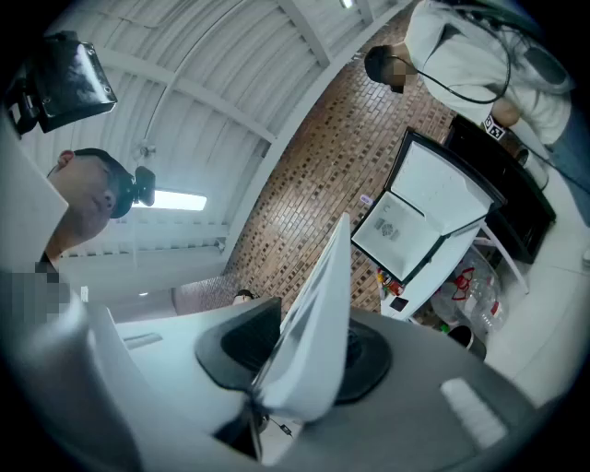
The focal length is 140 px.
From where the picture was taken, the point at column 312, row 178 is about 1.39 m away.
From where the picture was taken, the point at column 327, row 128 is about 1.29 m away.
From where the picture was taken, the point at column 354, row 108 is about 1.13 m away.
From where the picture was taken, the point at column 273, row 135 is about 1.62 m away.
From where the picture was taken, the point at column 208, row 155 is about 1.37 m away.
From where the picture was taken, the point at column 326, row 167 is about 1.31 m away.
